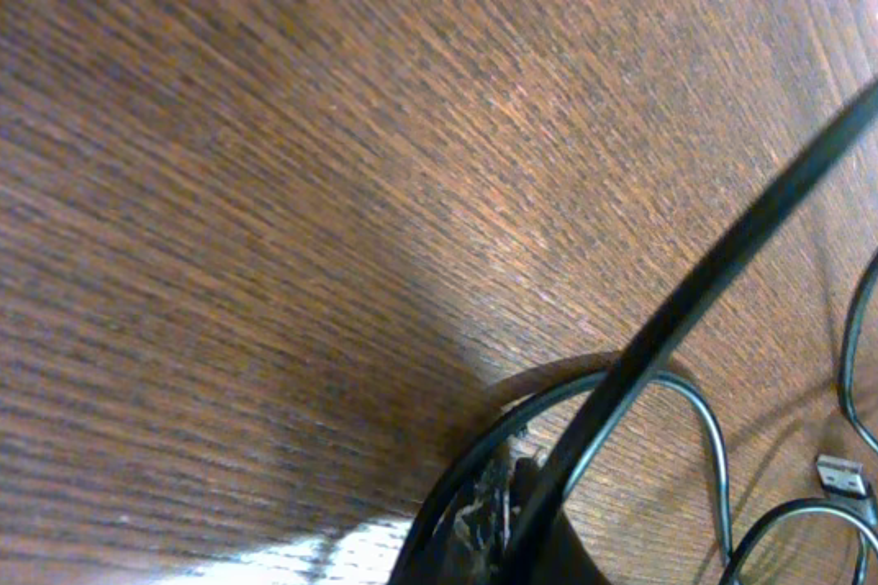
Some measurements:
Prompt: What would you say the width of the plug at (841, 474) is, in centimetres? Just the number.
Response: 2.3

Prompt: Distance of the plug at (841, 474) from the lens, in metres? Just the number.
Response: 0.170

